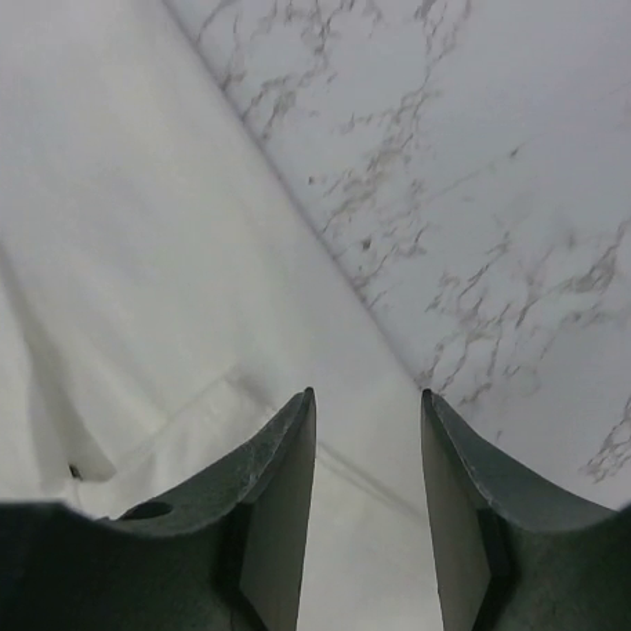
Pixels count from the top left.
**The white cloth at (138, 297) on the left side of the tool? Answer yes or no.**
yes

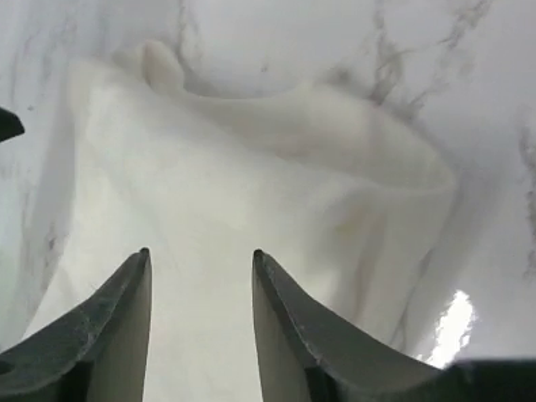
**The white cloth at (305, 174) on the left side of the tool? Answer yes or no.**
no

